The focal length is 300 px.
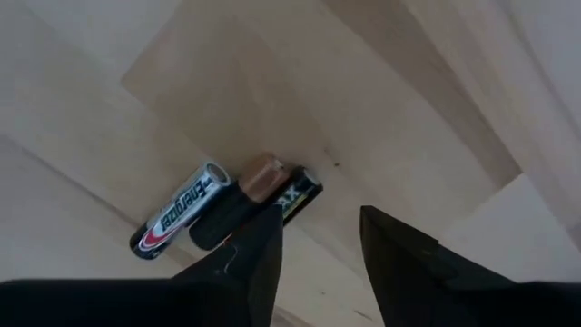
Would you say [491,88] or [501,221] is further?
[501,221]

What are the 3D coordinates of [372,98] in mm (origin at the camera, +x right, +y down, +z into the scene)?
(32, -27, 120)

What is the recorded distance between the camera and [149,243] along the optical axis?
4.79 inches

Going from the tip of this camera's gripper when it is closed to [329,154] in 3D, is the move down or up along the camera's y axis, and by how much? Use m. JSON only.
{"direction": "up", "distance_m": 0.023}

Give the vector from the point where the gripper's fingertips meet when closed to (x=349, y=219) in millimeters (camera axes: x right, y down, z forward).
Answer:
(16, 7, 33)

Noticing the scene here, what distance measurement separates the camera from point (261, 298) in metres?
0.069

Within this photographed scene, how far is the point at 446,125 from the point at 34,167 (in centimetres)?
17.3

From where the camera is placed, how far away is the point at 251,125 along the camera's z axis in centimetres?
12.0

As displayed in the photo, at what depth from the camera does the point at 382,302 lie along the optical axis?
86mm

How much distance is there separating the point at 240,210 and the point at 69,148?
0.073 m

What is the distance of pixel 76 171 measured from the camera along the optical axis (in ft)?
0.399

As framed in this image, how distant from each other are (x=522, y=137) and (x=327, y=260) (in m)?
0.107

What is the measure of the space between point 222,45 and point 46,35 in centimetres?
6.0

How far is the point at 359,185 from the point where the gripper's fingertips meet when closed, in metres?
0.034

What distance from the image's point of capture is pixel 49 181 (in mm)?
122

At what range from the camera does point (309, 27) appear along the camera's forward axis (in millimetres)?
108

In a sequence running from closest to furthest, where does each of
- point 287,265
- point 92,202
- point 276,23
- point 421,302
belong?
point 421,302, point 276,23, point 92,202, point 287,265

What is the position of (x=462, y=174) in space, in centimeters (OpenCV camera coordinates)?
(7.9, 0.4, 13.8)

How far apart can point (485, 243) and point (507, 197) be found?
0.092ft

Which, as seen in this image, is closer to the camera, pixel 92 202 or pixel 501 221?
pixel 92 202

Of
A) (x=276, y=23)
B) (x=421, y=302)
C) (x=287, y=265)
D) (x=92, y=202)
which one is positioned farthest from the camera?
(x=287, y=265)

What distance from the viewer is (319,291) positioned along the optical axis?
0.159 m

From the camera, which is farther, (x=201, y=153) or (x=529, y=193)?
(x=529, y=193)

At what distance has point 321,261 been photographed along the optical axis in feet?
0.494

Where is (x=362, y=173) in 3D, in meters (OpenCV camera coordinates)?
(0.031, 0.003, 0.133)

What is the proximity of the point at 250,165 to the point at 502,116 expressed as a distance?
112mm

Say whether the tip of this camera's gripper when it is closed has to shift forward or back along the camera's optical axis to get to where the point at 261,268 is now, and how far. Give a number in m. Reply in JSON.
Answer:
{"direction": "back", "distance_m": 0.041}
